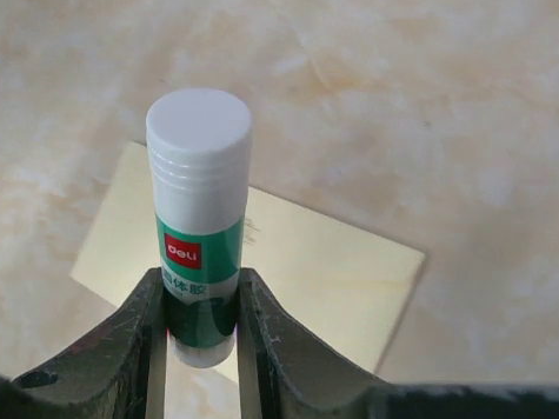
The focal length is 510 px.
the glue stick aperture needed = 1.8 centimetres
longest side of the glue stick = 6.0 centimetres
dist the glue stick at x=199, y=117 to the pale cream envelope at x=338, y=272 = 20.8 centimetres
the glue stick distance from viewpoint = 9.5 centimetres
